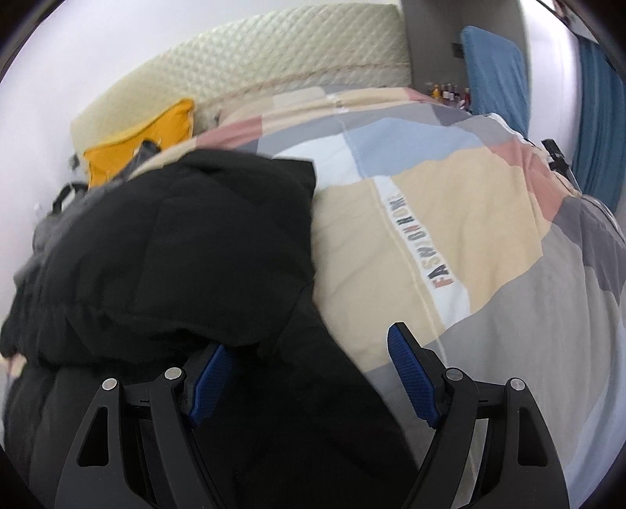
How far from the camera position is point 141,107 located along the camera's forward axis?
70.2 centimetres

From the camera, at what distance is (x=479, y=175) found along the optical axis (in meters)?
0.254

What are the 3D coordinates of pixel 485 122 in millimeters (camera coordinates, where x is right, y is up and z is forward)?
(416, 330, 386)

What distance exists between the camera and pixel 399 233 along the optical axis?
0.731 ft

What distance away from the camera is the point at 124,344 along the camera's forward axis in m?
0.094

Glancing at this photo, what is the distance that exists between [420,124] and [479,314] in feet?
1.387

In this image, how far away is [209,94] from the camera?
29.79 inches

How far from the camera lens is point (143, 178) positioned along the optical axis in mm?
147

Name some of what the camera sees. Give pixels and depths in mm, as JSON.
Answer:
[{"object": "bare bed cover", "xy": [449, 219], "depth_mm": 217}]

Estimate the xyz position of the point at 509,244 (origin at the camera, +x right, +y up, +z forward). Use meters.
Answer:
(0.183, 0.015, 0.165)

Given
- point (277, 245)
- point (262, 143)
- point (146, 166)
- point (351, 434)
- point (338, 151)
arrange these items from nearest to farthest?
point (351, 434)
point (277, 245)
point (338, 151)
point (262, 143)
point (146, 166)

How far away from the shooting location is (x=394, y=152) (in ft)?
1.098

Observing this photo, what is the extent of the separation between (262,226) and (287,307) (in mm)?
50

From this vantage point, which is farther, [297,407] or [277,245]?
[277,245]

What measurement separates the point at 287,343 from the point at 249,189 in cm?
10.3

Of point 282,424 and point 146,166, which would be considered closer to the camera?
point 282,424

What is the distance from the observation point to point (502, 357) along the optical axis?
0.340 feet

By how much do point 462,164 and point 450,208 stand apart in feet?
0.396
